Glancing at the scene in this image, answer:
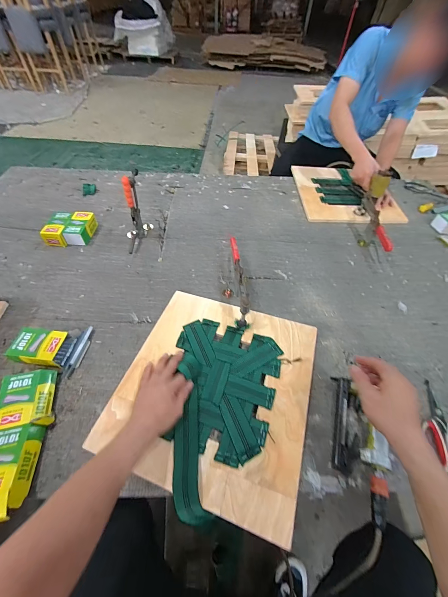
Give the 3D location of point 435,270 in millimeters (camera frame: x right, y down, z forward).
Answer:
(711, -93, 837)

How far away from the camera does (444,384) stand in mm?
589

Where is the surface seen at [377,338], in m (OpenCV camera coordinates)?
(0.407, 0.106, 0.659)

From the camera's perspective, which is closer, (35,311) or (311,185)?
(35,311)

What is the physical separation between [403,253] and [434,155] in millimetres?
1501

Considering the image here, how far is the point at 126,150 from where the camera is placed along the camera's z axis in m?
2.405

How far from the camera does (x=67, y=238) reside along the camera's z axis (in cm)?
81.4

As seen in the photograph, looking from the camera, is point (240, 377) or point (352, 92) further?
point (352, 92)

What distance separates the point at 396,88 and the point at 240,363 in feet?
4.575

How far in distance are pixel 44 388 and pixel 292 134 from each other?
6.614 feet

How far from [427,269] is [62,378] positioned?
112.0cm

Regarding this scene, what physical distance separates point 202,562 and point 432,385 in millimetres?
806

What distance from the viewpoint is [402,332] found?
673mm

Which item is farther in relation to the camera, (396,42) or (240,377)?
(396,42)

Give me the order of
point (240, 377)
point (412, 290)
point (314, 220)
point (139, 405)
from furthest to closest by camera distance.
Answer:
1. point (314, 220)
2. point (412, 290)
3. point (240, 377)
4. point (139, 405)

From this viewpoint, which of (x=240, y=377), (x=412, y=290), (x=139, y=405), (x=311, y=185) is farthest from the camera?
(x=311, y=185)

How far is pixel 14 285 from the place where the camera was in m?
0.718

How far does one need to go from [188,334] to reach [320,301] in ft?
1.293

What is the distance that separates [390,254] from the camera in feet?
2.927

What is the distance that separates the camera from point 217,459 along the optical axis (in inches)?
18.48

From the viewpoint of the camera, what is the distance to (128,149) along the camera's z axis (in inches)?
95.06

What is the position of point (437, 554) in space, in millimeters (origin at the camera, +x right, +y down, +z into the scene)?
(261, 313, 304)

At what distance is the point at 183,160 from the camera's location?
2.366 m
